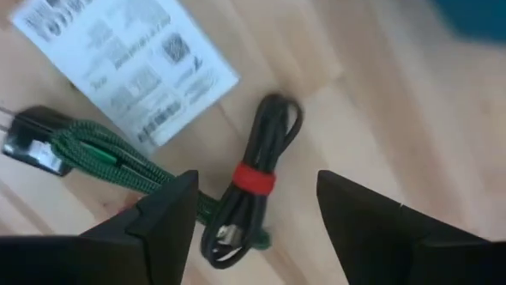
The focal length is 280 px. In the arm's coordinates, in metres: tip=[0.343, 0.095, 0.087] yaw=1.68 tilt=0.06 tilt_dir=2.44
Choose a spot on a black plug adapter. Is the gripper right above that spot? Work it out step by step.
Black plug adapter: at (36, 122)
Going straight down, the gripper lands at: (241, 114)
Gap right in the picture ≈ -0.127 m
Gap up in the picture ≈ 0.004 m
Picture right, in the arm's axes = (cos(yaw), sin(yaw)) = (cos(1.68), sin(1.68)) = (-0.109, 0.994)
Picture up, in the arm's axes = (-sin(yaw), cos(yaw)) = (-0.994, -0.109)
Move = gap right × picture right + gap up × picture up = -0.127 × (-0.109, 0.994) + 0.004 × (-0.994, -0.109) = (0.010, -0.127) m
Target = tip + move = (0.343, 0.095) + (0.010, -0.127) = (0.353, -0.032) m
Length of the move = √(0.010² + (-0.127)²) = 0.127 m
Lined up (within 0.02 m)? 0.127 ≥ 0.02, so no
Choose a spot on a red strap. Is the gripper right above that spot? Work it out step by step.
Red strap: at (255, 181)
Going straight down, the gripper lands at: (241, 114)
Gap right in the picture ≈ 0.006 m
Gap up in the picture ≈ -0.034 m
Picture right, in the arm's axes = (cos(yaw), sin(yaw)) = (cos(1.68), sin(1.68)) = (-0.109, 0.994)
Picture up, in the arm's axes = (-sin(yaw), cos(yaw)) = (-0.994, -0.109)
Move = gap right × picture right + gap up × picture up = 0.006 × (-0.109, 0.994) + (-0.034) × (-0.994, -0.109) = (0.033, 0.010) m
Target = tip + move = (0.343, 0.095) + (0.033, 0.010) = (0.376, 0.105) m
Length of the move = √(0.033² + 0.010²) = 0.034 m
Lined up (within 0.02 m)? 0.034 ≥ 0.02, so no
